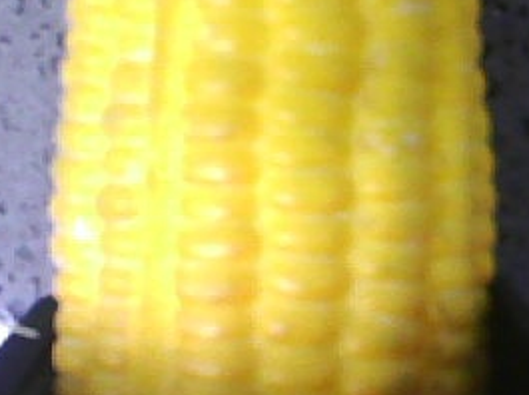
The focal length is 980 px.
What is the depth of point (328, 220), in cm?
9.3
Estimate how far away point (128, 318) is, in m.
0.094
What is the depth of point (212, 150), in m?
0.093
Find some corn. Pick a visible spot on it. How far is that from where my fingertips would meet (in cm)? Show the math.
Where the fingertips would meet: pixel (282, 366), depth ≈ 11.7 cm
Corn: pixel (274, 200), depth ≈ 9.3 cm
Forward = object depth − fingertip depth = 9.3 − 11.7 = -2.4 cm
Right of the fingertips ≈ -0.1 cm
Down from the fingertips ≈ -2.2 cm
Total distance = √(forward² + right² + down²) = √((-2.4)² + (-0.1)² + (-2.2)²) = 3.3 cm
